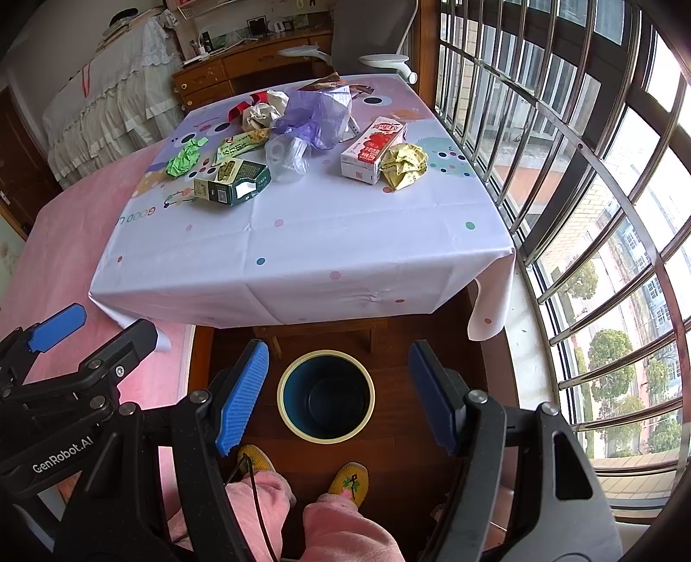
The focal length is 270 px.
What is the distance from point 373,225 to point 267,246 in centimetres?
13.2

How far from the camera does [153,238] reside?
1.163 ft

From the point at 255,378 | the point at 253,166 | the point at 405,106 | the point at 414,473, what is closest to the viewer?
the point at 255,378

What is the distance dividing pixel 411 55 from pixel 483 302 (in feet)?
4.107

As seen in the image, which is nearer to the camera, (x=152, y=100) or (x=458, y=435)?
(x=458, y=435)

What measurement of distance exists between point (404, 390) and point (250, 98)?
1037mm

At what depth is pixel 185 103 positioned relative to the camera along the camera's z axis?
4.408ft

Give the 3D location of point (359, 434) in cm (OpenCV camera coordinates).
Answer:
(6.4, 52.9, 75.6)

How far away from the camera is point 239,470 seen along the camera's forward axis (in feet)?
2.221

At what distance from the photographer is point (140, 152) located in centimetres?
86.1

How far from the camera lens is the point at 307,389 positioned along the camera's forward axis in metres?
0.793

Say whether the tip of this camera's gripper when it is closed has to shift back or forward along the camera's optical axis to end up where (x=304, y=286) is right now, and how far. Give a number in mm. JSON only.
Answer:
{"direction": "forward", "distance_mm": 186}

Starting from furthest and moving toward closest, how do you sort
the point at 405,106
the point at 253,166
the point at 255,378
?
1. the point at 405,106
2. the point at 253,166
3. the point at 255,378

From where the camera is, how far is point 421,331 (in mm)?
923

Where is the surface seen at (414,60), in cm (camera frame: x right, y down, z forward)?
(36.7, -103.3, 95.6)

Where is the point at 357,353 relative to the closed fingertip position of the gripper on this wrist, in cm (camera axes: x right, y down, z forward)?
(6.3, 24.8, 77.8)

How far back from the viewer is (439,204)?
0.329 m

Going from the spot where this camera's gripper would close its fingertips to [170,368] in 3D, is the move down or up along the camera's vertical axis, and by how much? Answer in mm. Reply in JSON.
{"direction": "down", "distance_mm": 222}

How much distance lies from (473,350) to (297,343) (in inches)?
25.59

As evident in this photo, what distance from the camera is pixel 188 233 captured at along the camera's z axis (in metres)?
0.348

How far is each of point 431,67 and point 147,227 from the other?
1.347 meters

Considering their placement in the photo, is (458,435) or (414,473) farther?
(414,473)

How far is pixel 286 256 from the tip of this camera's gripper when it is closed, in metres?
0.197

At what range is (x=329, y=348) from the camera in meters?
0.927

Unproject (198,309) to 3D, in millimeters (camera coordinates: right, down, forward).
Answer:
(-208, 55, 353)

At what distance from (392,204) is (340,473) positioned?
0.788 m

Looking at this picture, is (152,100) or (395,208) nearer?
(395,208)
